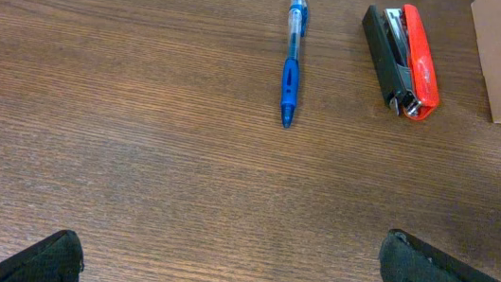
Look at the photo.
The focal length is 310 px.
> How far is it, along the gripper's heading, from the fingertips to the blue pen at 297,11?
It's 0.205 metres.
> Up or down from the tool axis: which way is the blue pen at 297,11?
The gripper should go up.
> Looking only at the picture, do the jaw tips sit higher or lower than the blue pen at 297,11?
In the picture, the jaw tips appear lower than the blue pen at 297,11.
